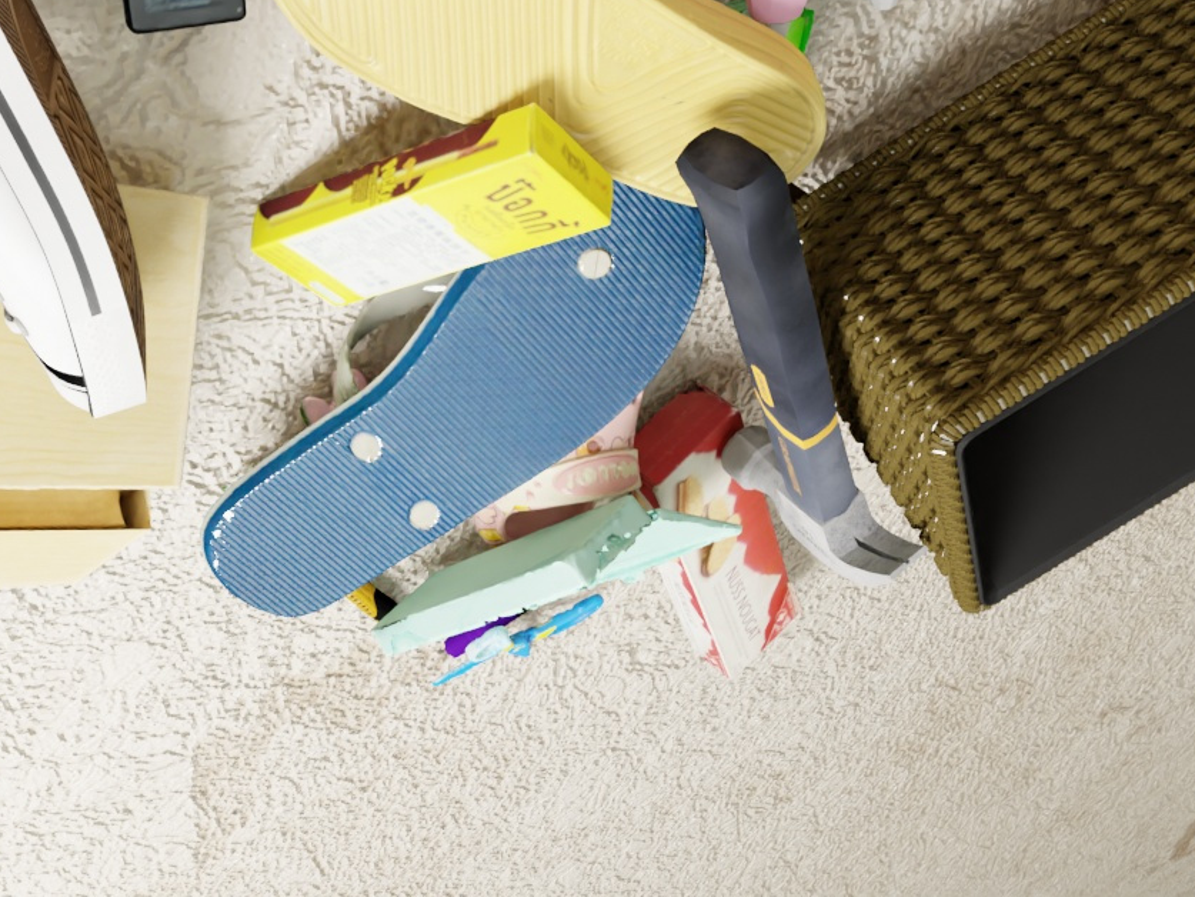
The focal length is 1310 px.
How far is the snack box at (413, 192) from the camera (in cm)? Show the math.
Opposite edges: (260, 258), (591, 156)
Real size across the view ≈ 14.6 cm
Apparent size = sqrt((591 - 260)^2 + (258 - 156)^2) = 346 px
Depth = focal length * real size / apparent size = 1310 * 14.6 / 346 = 55.3 cm
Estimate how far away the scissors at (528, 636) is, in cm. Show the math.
Opposite edges: (434, 684), (602, 595)
Real size across the view ≈ 12.3 cm
Apparent size = sqrt((602 - 434)^2 + (684 - 595)^2) = 190 px
Depth = focal length * real size / apparent size = 1310 * 12.3 / 190 = 84.8 cm
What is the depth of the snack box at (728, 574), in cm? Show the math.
Opposite edges: (674, 396), (753, 661)
Real size across the view ≈ 18.2 cm
Apparent size = sqrt((753 - 674)^2 + (661 - 396)^2) = 277 px
Depth = focal length * real size / apparent size = 1310 * 18.2 / 277 = 86.1 cm
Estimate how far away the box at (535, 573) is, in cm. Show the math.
Opposite edges: (387, 655), (721, 522)
Real size across the view ≈ 20.2 cm
Apparent size = sqrt((721 - 387)^2 + (655 - 522)^2) = 360 px
Depth = focal length * real size / apparent size = 1310 * 20.2 / 360 = 73.5 cm
